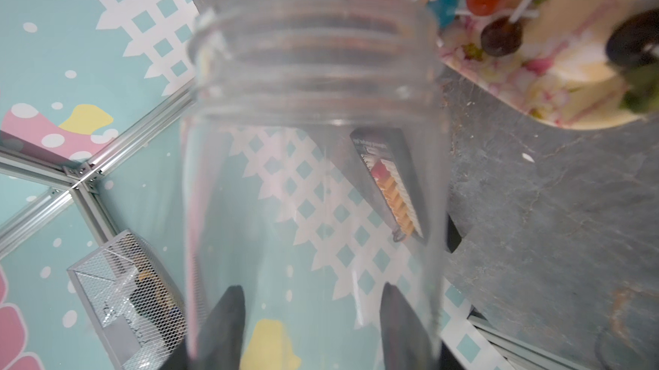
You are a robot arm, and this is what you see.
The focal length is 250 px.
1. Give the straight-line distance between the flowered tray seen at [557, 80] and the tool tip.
12.9 centimetres
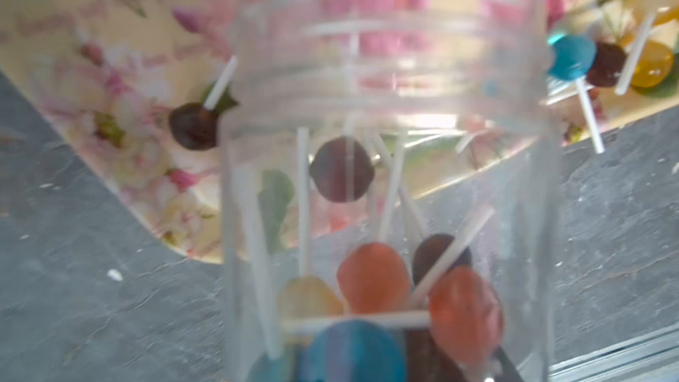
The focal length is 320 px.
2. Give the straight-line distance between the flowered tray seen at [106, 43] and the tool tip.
11.2 centimetres
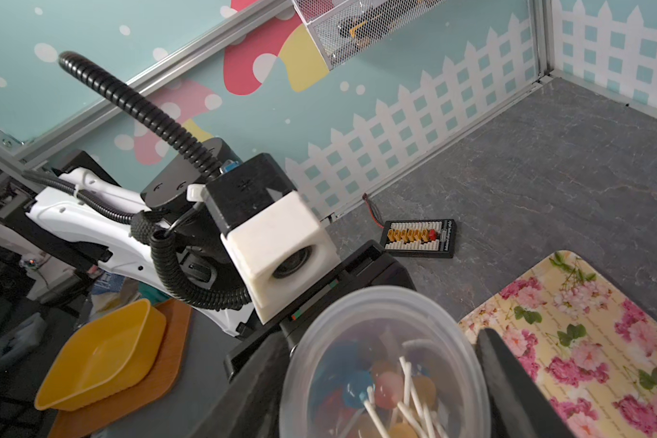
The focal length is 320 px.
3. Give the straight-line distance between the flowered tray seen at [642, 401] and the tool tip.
42.8 centimetres
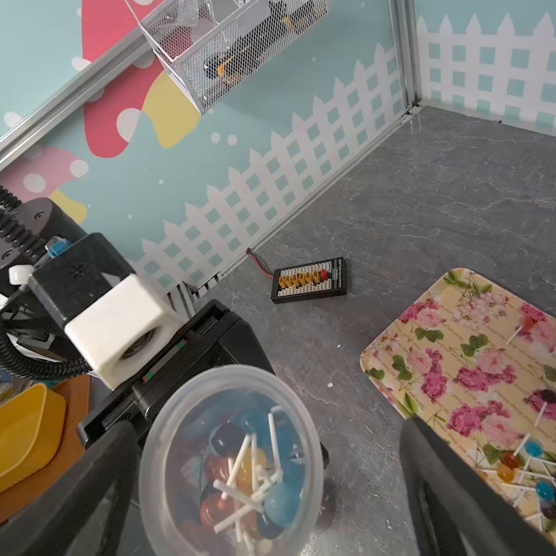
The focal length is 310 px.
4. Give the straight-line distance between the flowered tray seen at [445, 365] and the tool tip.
41.2 centimetres
